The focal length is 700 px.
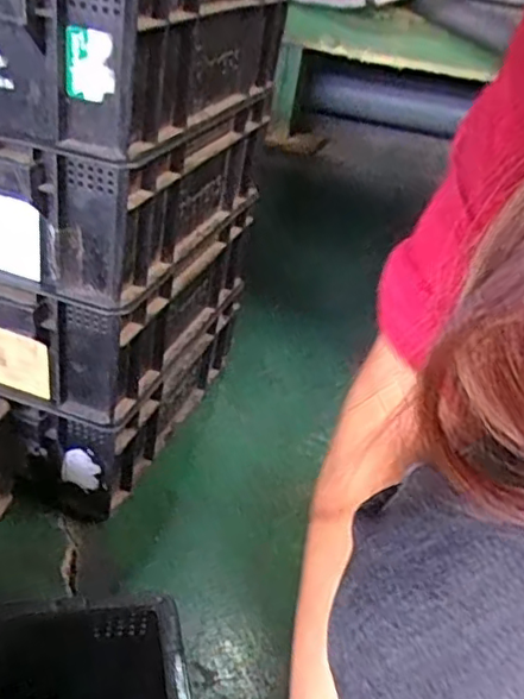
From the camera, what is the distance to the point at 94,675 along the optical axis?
0.457m

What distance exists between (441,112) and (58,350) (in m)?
1.751

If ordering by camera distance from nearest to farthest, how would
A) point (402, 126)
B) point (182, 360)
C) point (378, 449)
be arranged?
point (378, 449), point (182, 360), point (402, 126)

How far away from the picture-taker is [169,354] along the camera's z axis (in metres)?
0.668

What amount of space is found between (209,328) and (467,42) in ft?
4.431

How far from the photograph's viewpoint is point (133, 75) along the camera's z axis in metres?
0.442

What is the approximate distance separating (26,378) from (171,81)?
0.864ft

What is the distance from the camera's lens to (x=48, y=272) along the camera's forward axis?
20.71 inches

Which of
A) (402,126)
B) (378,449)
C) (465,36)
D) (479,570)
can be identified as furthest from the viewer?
(402,126)

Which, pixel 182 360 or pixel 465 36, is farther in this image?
pixel 465 36

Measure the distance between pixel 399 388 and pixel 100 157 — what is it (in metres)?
0.276

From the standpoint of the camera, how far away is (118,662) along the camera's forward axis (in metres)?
0.465

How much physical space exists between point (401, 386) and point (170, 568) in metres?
0.380

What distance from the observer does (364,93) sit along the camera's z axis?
6.446 ft

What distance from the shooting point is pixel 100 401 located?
0.567 meters

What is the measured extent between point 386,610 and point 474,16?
184.8cm

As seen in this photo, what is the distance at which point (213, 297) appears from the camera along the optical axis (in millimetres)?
764

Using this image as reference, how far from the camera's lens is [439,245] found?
0.272 m

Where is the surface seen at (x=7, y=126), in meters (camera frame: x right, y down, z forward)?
(-0.173, -0.151, 0.481)

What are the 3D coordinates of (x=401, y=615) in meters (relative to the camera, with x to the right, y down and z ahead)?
(0.035, 0.068, 0.177)

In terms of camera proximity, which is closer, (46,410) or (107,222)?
(107,222)

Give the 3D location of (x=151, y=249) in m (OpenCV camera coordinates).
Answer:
(-0.088, -0.078, 0.558)

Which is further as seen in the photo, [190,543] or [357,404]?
[190,543]
